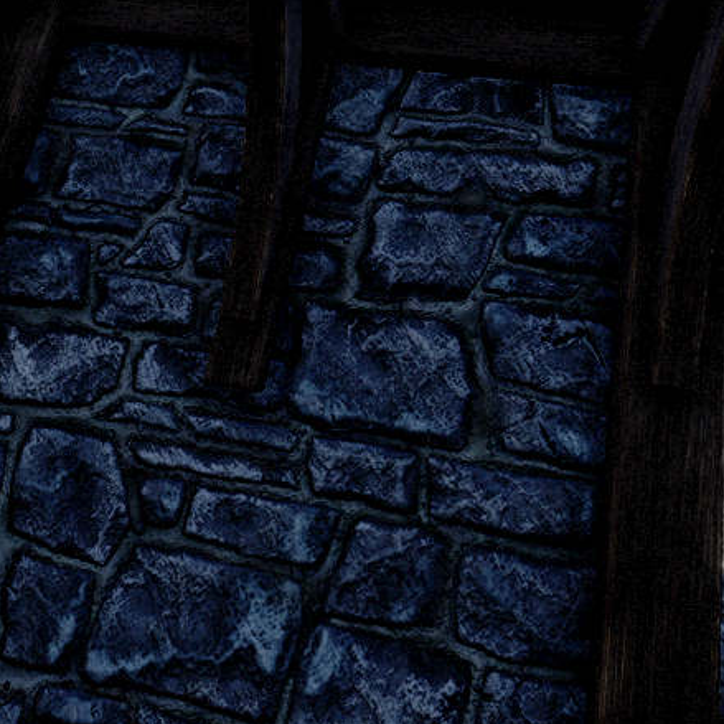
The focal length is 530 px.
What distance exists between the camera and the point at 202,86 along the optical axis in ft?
7.65

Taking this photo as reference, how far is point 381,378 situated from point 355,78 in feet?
4.41

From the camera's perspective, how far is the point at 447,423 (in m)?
1.98

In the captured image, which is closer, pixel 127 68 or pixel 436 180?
pixel 436 180

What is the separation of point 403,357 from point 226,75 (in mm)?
1539

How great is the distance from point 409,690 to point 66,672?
1215mm

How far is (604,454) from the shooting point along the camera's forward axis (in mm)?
1895

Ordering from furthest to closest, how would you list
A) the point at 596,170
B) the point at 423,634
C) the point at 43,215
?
the point at 43,215 → the point at 596,170 → the point at 423,634

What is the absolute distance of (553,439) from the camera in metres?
1.92

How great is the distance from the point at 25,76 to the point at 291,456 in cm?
205

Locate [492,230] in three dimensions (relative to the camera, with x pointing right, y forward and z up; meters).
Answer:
(0.53, 2.06, 0.54)

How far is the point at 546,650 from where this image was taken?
1.84m

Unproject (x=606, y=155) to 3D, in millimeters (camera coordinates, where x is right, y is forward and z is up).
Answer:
(1000, 2046, 847)

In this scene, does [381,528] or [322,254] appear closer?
[381,528]

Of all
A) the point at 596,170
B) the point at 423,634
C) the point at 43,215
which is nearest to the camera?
the point at 423,634

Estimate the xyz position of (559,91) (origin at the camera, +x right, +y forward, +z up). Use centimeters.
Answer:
(84, 211, 116)

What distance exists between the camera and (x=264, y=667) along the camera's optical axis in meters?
1.95

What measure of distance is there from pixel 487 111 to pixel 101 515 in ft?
7.33

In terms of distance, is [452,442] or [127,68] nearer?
[452,442]

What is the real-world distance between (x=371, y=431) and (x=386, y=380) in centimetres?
20

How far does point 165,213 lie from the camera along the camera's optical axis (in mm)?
2256

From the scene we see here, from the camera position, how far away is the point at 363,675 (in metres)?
1.90

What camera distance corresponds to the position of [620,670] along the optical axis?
1678 mm
